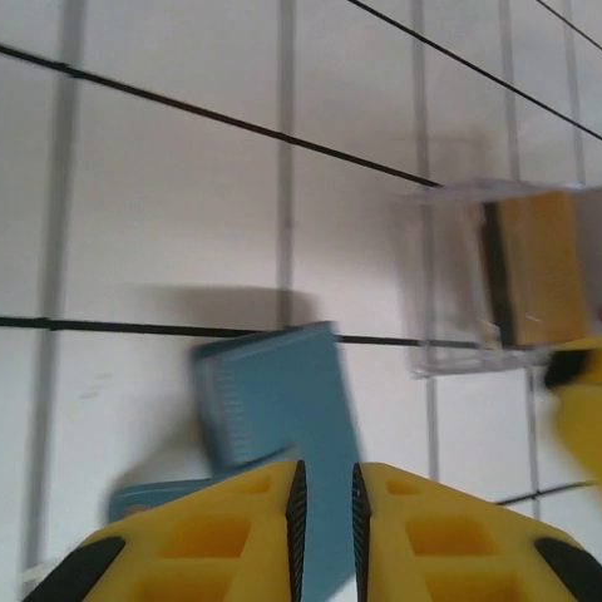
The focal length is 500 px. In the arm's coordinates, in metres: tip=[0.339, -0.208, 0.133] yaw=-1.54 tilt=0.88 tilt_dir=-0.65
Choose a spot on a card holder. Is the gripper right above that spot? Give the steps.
Card holder: at (281, 401)
Going straight down, the gripper lands at: (134, 439)
Offset right in the image: about 0.043 m
Offset up in the image: about 0.015 m
Image right, in the arm's axes = (cos(yaw), sin(yaw)) = (cos(-1.54), sin(-1.54)) = (0.031, -1.000)
Image up, in the arm's axes = (-sin(yaw), cos(yaw)) = (1.000, 0.031)
Move = offset right * image right + offset up * image up = 0.043 * (0.031, -1.000) + 0.015 * (1.000, 0.031) = (0.016, -0.043) m
New position = tip + move = (0.339, -0.208) + (0.016, -0.043) = (0.355, -0.251) m
Length of the move = sqrt(0.016^2 + (-0.043)^2) = 0.046 m
Lined up (within 0.02 m)? 0.046 >= 0.02, so no
